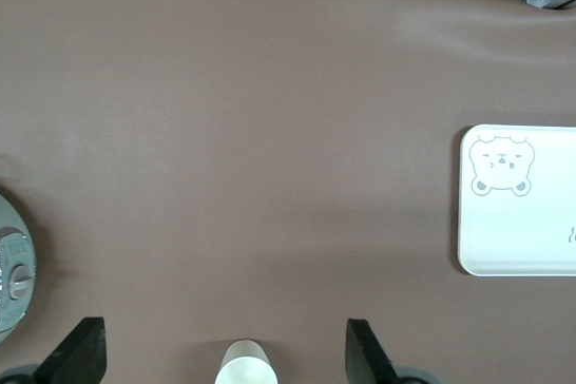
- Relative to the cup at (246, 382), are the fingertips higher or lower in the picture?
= higher
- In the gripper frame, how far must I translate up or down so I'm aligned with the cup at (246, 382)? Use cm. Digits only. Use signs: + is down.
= 21.0
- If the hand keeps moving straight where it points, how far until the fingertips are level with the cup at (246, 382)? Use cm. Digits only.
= 32.2
